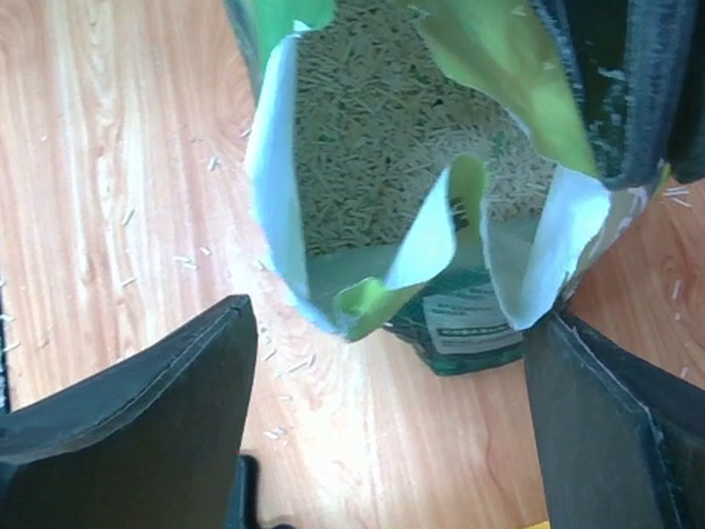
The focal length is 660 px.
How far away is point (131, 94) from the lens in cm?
40.1

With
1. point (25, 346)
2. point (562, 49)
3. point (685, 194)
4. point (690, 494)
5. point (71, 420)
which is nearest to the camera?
point (690, 494)

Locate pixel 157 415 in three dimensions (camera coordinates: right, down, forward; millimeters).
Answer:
(-27, 21, 93)

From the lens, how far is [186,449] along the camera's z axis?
107 millimetres

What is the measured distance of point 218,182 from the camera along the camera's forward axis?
37.7cm

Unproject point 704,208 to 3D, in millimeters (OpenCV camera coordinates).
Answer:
(174, -28, 314)

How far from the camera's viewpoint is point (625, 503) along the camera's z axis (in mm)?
83

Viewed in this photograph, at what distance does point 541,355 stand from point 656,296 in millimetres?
215

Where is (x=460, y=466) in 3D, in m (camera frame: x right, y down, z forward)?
(0.052, 0.097, 0.319)

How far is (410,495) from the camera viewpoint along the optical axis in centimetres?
32.1

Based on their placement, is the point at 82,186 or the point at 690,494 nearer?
the point at 690,494

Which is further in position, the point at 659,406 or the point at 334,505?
the point at 334,505

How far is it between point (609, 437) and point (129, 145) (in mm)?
361

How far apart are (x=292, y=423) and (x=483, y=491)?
10.0 cm

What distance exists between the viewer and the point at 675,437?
0.236ft

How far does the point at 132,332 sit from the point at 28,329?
2.58 inches

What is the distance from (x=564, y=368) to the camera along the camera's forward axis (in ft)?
0.36

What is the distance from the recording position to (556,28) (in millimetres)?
112

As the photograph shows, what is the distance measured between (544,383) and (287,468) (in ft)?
0.77

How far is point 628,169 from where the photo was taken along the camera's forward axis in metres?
0.10

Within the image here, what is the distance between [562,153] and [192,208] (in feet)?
0.94

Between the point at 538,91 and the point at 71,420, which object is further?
the point at 538,91

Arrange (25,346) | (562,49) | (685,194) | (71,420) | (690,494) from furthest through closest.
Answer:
(25,346)
(685,194)
(562,49)
(71,420)
(690,494)
